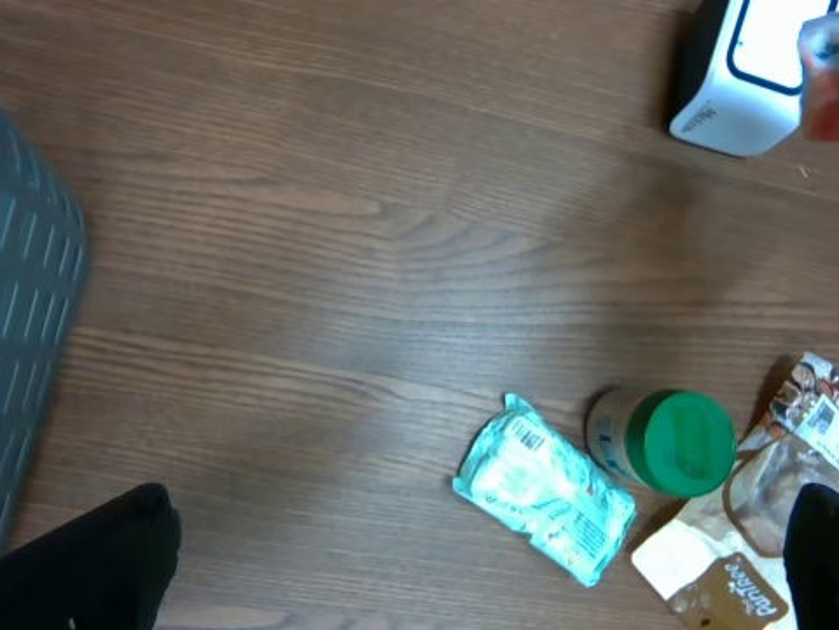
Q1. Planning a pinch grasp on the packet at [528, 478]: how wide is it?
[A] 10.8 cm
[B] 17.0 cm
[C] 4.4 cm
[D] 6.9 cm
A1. [D]

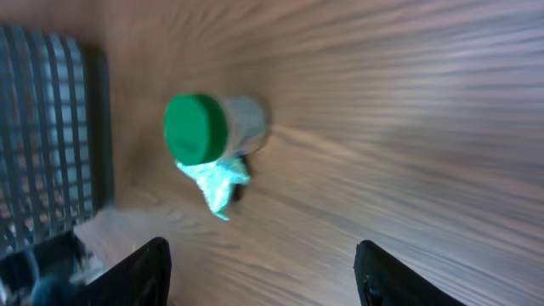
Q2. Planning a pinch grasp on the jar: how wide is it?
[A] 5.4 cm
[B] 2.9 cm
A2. [A]

